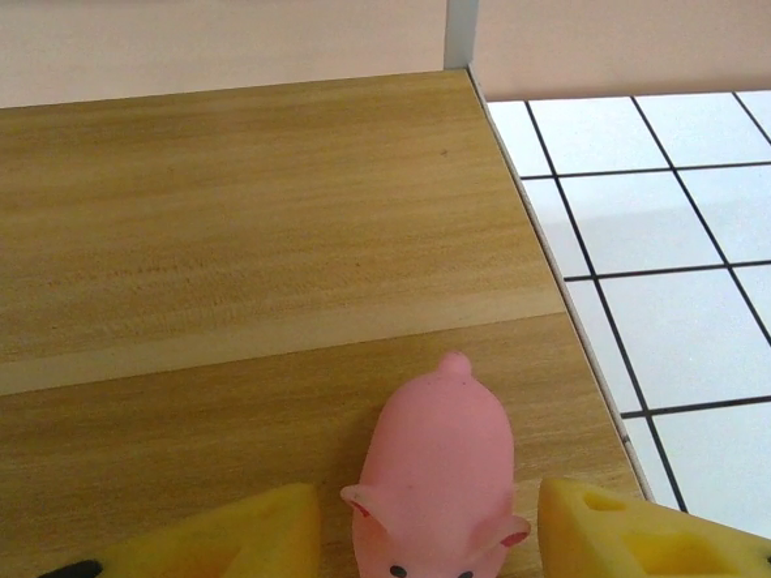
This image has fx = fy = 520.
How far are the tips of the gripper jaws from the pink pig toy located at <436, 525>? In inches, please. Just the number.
0.4

